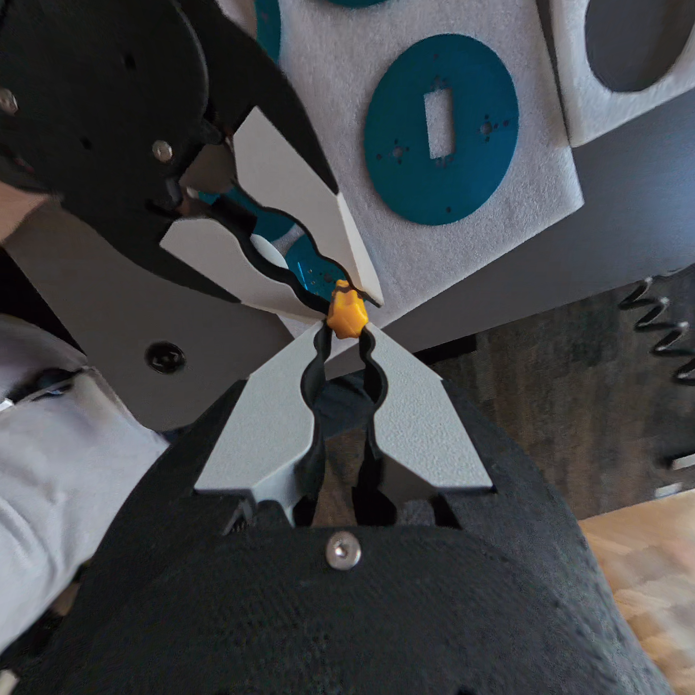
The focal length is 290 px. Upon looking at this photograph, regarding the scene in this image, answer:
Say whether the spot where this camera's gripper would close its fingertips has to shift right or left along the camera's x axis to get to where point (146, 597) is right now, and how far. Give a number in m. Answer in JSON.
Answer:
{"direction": "left", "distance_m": 0.029}

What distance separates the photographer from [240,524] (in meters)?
0.06

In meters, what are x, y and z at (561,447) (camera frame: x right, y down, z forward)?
(0.997, 0.465, 1.355)

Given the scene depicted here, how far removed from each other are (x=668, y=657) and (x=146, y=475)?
4.49 meters

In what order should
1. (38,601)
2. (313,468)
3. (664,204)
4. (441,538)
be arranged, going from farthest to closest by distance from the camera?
(38,601)
(664,204)
(313,468)
(441,538)

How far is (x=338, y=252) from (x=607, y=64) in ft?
0.90

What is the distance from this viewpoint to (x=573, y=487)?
1.48 meters

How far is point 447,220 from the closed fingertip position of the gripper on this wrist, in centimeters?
16.0

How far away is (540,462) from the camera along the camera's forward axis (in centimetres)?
138.4

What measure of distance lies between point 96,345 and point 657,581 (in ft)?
10.59

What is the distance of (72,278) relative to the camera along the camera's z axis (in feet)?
0.80

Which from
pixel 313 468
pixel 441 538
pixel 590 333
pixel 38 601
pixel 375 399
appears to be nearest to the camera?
pixel 441 538

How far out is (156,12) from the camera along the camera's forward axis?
3.29 inches

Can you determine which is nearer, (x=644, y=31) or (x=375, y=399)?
(x=375, y=399)

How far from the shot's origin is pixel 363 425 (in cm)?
121.6

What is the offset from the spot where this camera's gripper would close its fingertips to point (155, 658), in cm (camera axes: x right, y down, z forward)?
(-2.4, 5.5, -11.4)

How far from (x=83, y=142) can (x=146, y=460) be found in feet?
1.31

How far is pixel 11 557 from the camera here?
0.26 meters

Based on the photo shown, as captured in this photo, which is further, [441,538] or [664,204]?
[664,204]

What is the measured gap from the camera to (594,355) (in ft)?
3.82

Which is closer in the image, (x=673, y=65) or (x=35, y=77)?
(x=35, y=77)

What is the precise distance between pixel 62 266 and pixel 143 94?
0.22 metres

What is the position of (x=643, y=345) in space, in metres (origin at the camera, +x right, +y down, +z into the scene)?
(1.182, -0.008, 1.165)

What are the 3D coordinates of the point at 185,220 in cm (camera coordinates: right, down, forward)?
(-6.6, -5.2, 11.8)

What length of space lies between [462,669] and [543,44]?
0.33 m

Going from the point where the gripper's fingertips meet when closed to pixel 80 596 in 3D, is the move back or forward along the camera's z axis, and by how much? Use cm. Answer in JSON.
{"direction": "back", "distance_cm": 10.5}

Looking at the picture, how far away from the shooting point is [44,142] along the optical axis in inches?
3.81
